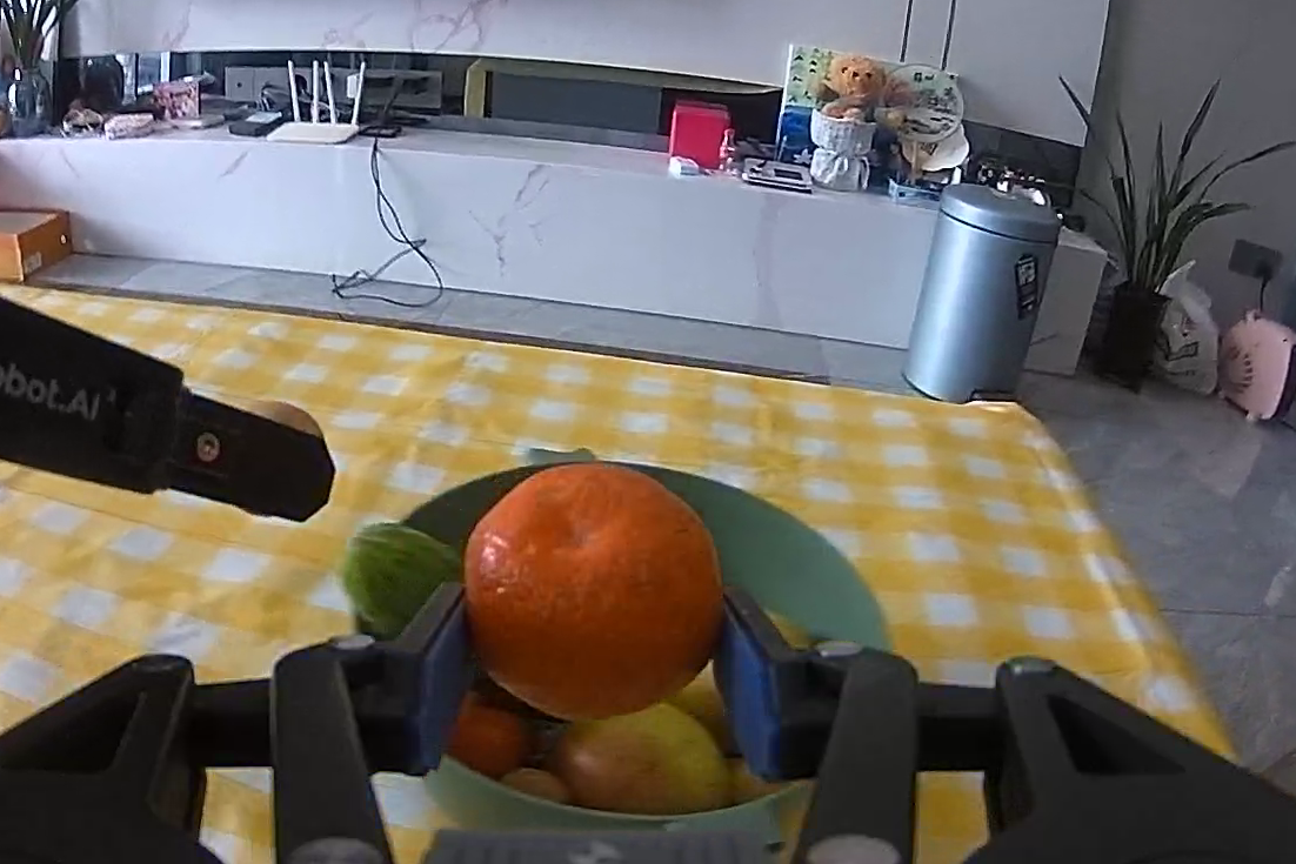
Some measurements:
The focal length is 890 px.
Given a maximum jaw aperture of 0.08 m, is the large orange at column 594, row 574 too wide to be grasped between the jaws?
no
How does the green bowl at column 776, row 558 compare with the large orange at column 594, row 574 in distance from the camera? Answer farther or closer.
farther
